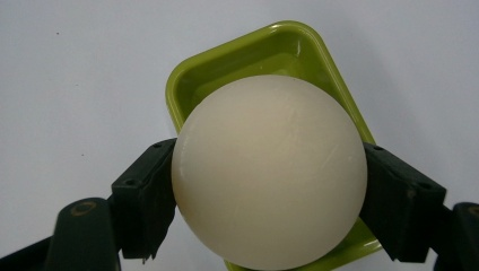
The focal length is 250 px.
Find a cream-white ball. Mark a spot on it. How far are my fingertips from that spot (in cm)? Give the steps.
Where the fingertips would meet: at (258, 154), depth ≈ 11.2 cm
Cream-white ball: at (268, 166), depth ≈ 7.4 cm
Forward = object depth - fingertip depth = 7.4 - 11.2 = -3.8 cm
Right of the fingertips ≈ 0.0 cm
Down from the fingertips ≈ 0.1 cm
Straight-line distance = √(forward² + right² + down²) = √((-3.8)² + 0.0² + 0.1²) = 3.8 cm
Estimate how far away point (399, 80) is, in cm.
15.8
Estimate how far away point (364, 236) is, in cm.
12.1
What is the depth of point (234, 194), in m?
0.07
